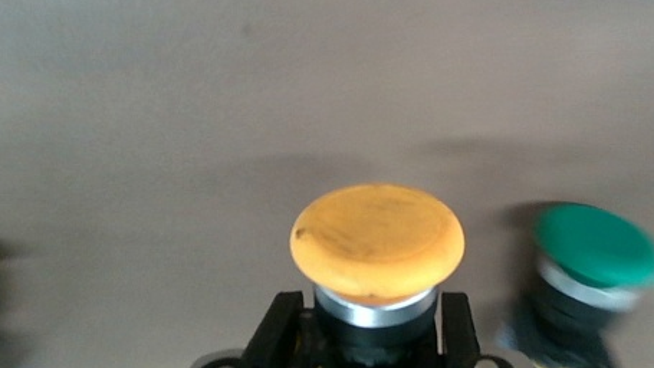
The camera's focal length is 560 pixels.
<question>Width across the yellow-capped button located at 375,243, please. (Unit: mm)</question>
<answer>about 38 mm</answer>
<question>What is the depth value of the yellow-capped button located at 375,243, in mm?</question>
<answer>about 118 mm</answer>
